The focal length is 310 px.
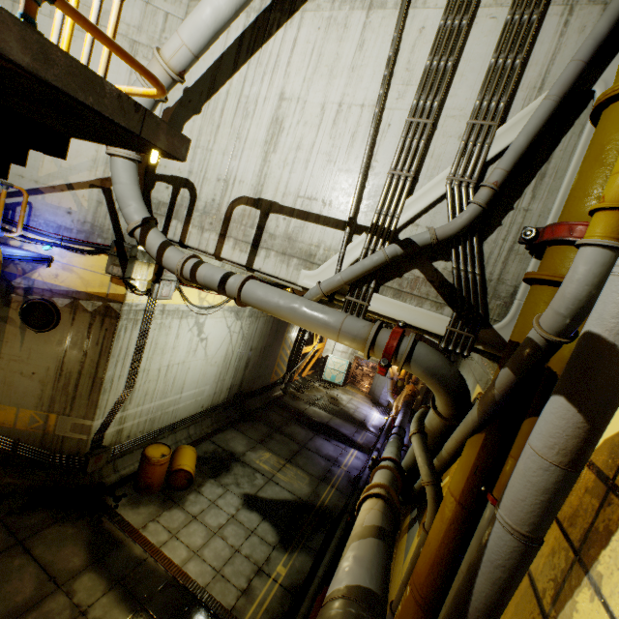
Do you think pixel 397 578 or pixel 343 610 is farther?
pixel 397 578

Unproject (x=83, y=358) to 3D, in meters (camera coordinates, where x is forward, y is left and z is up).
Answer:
(7.85, 5.73, -1.24)

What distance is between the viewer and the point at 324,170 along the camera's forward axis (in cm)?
565

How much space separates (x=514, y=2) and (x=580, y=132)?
2117 mm

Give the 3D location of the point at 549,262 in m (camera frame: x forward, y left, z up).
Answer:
(3.74, -2.90, 0.57)

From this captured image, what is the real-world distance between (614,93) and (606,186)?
2.23 metres

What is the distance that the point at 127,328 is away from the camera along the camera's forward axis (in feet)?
26.6

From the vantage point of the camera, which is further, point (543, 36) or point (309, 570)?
point (309, 570)

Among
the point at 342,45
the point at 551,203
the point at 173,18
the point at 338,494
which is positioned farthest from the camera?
the point at 338,494

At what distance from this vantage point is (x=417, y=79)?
199 inches

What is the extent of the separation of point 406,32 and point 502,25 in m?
1.41

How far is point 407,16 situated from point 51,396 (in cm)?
1114

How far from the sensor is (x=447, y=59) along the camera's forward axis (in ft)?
15.6

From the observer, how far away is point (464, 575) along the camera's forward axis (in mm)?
2025

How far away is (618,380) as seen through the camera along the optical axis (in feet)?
4.74

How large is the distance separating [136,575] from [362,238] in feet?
28.5

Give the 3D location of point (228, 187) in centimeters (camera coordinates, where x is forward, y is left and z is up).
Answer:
(646, 169, 255)

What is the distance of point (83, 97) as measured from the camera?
213 cm

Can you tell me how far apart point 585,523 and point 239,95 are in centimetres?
791

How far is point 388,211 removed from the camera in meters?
5.20

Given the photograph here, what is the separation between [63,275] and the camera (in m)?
7.43

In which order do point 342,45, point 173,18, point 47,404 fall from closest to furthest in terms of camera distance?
point 342,45
point 173,18
point 47,404
